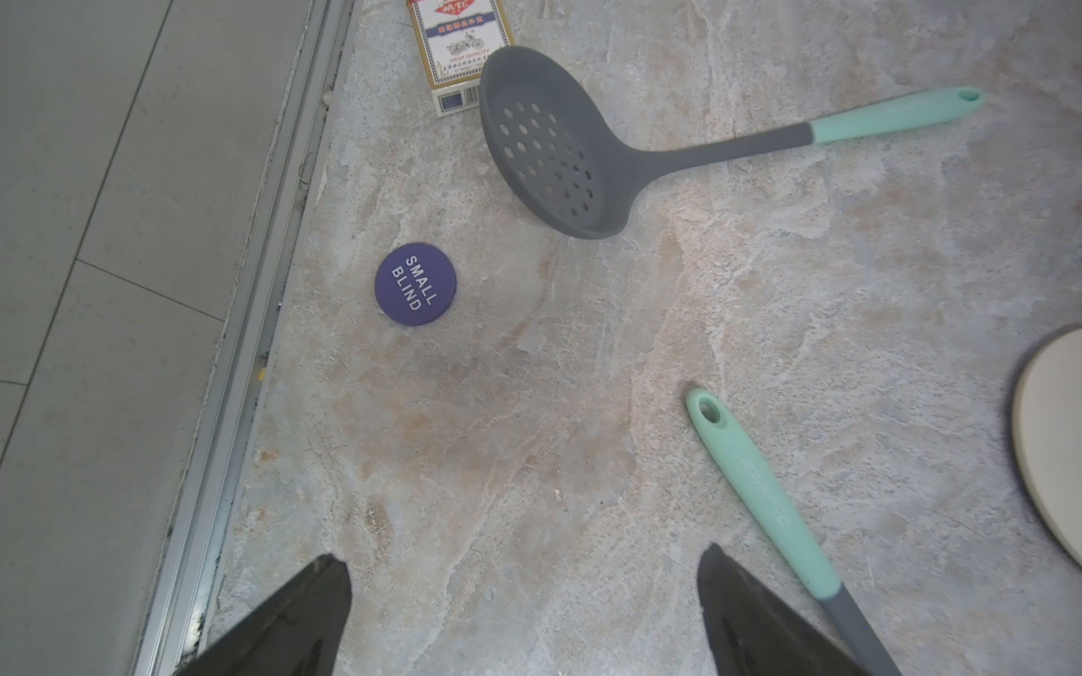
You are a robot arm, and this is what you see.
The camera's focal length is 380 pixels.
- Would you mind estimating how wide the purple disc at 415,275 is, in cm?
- about 4.6 centimeters
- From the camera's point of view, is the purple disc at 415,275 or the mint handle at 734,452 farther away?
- the purple disc
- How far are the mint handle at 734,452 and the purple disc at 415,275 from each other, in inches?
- about 7.5 inches
